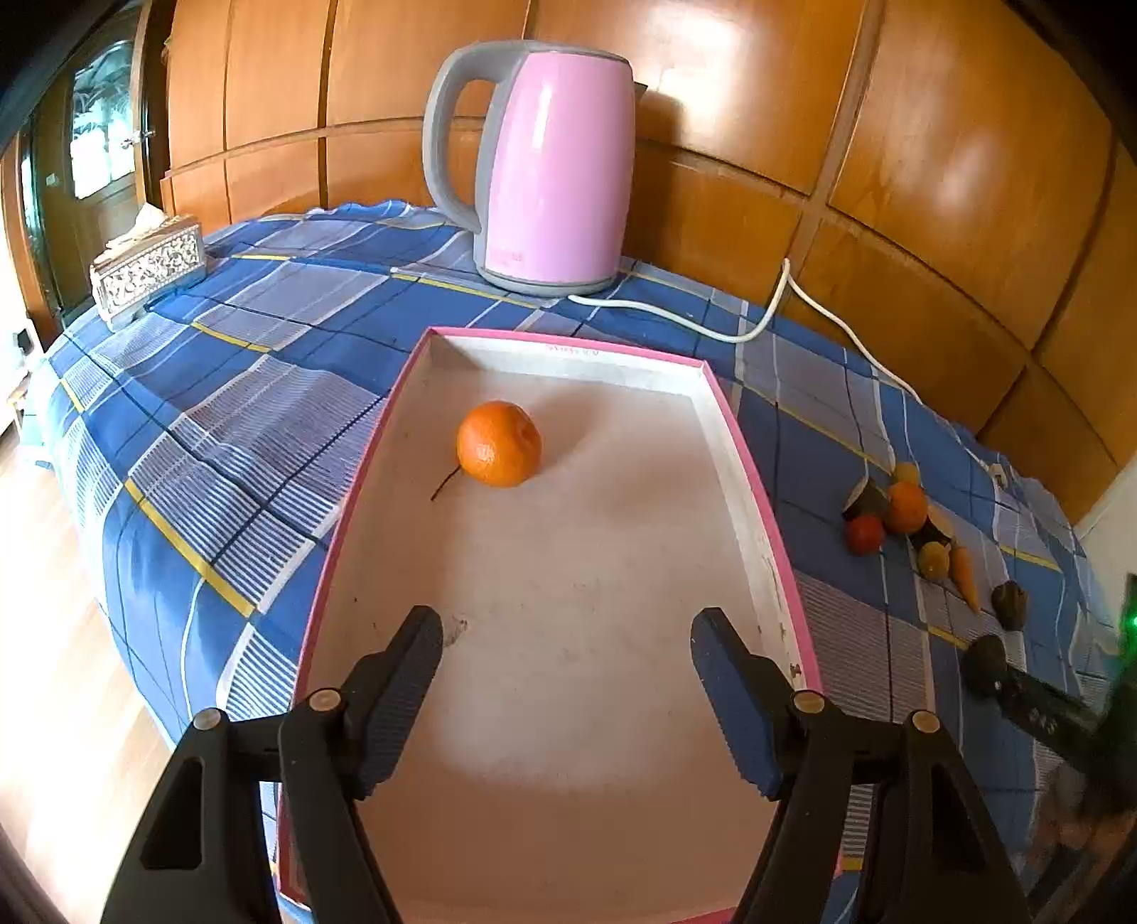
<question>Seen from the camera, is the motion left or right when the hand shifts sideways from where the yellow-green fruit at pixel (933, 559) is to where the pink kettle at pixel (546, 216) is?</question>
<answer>left</answer>
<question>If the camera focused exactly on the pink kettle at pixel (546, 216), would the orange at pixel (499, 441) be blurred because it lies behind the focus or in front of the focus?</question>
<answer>in front of the focus</answer>
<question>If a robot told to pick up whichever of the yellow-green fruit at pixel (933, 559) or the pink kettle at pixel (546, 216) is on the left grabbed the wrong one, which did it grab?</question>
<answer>the yellow-green fruit</answer>
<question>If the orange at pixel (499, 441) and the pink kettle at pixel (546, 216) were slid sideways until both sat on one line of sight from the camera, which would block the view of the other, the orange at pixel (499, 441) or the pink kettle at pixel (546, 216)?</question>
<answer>the orange</answer>
